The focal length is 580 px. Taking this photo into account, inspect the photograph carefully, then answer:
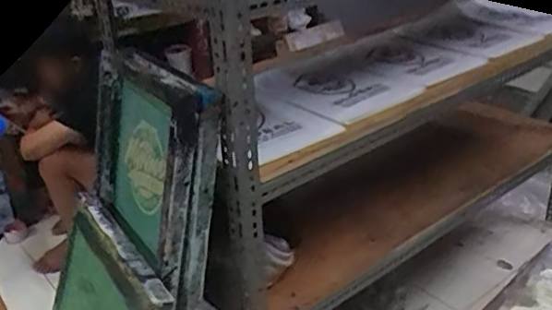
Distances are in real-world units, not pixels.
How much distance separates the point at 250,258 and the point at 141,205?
9.82 inches

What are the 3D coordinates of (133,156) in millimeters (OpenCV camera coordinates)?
(-292, 3, 1194)

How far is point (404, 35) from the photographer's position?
1.688 m

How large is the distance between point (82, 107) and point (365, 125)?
3.444 ft

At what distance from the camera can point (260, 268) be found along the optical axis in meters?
1.129

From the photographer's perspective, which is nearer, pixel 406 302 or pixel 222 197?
pixel 222 197

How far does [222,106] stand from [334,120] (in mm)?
311

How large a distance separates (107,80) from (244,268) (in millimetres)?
479

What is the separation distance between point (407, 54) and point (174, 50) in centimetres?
104.4

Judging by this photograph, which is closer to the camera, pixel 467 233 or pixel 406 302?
pixel 406 302

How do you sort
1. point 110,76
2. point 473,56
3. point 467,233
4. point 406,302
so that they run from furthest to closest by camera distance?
point 467,233
point 406,302
point 473,56
point 110,76

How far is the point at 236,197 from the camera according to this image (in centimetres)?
103.9

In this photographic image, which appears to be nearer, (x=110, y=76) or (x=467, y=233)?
(x=110, y=76)

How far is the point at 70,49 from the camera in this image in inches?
73.11

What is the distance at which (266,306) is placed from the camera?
3.894 ft

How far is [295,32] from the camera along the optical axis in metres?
2.611

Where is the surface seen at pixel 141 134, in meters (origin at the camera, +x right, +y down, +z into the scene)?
(-0.265, -0.041, 1.153)

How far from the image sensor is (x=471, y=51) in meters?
1.344

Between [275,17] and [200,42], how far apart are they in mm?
473

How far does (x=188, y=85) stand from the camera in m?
0.967

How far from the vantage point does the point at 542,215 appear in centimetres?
205.1

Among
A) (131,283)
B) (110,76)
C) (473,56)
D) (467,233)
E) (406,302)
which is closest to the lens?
(131,283)

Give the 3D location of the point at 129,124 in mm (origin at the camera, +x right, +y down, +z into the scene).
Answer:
(-302, -64, 1203)
